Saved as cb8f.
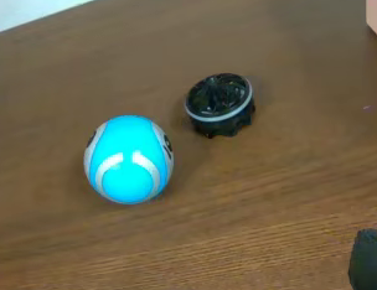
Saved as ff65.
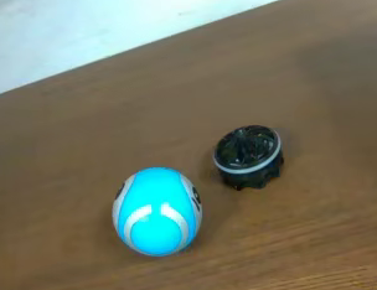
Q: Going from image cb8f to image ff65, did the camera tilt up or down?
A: up
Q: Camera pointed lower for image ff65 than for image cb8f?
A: no
